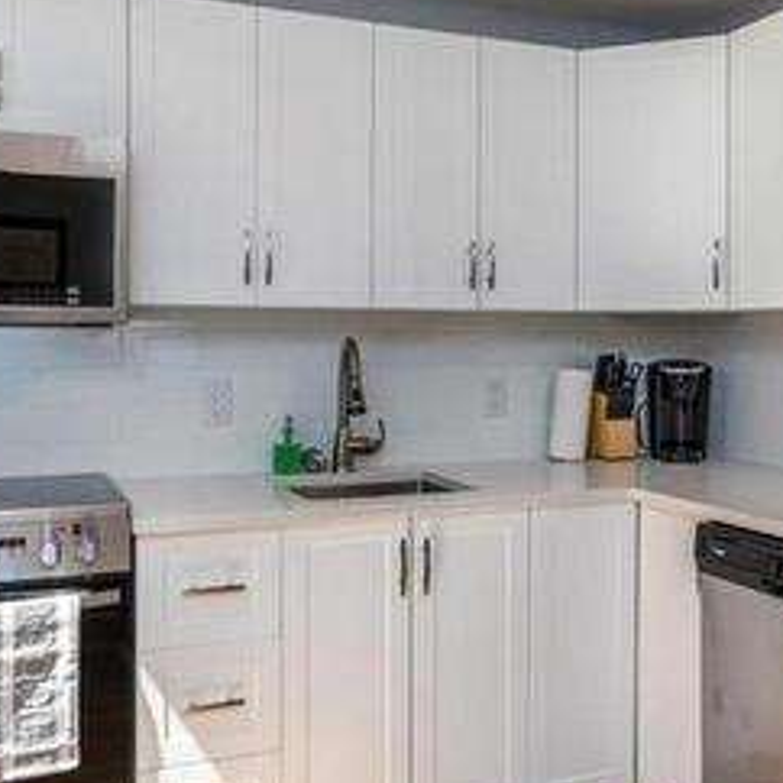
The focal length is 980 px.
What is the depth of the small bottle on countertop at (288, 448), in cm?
286.7
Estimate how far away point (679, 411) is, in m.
3.18
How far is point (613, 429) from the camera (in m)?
3.21
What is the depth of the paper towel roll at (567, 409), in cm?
318.6
